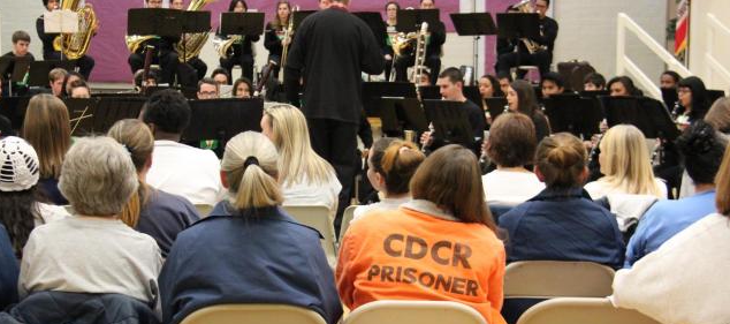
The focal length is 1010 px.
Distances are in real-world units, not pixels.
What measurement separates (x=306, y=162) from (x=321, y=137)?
1.97m

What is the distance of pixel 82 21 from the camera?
1144 cm

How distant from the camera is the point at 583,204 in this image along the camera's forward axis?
357 centimetres

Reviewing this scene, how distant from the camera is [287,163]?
5015 mm

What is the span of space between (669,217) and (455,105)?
4.03 m

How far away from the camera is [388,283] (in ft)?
9.77

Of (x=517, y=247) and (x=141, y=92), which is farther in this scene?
(x=141, y=92)

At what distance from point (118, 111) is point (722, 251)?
5.20m

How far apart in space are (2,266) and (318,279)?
0.94 metres

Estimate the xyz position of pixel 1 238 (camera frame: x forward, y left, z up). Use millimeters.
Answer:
(2995, 1083, -227)

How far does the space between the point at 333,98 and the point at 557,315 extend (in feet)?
13.5

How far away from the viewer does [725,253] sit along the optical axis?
263 centimetres

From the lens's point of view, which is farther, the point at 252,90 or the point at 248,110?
the point at 252,90

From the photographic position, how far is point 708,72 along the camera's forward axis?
11061 millimetres

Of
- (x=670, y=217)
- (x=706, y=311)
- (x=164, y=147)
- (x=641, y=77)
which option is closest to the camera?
(x=706, y=311)

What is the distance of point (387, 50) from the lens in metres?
11.3

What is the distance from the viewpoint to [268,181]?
2.91 m

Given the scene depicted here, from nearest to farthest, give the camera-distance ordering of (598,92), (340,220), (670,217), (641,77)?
(670,217) → (340,220) → (598,92) → (641,77)

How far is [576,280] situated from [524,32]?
25.7ft

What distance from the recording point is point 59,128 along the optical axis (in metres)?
4.75

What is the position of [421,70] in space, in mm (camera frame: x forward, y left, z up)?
(10947, -618, 987)

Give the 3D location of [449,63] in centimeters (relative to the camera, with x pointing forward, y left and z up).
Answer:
(1400, -117, 136)

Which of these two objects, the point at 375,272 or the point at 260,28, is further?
the point at 260,28
